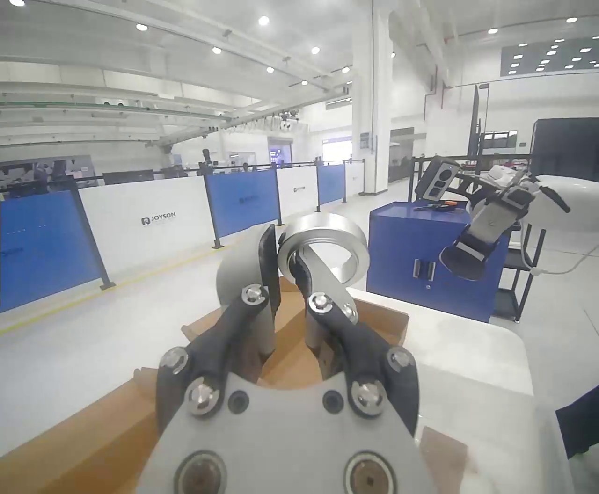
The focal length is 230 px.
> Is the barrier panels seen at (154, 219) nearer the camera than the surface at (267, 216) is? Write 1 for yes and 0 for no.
1
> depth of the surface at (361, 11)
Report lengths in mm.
About 4314 millimetres.
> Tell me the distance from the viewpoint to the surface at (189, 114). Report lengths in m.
About 5.301 metres.
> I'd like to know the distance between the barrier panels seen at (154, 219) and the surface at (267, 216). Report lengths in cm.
About 188.6 centimetres.
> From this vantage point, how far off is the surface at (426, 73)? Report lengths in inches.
About 225.0 inches.
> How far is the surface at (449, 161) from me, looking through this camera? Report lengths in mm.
About 321 millimetres.
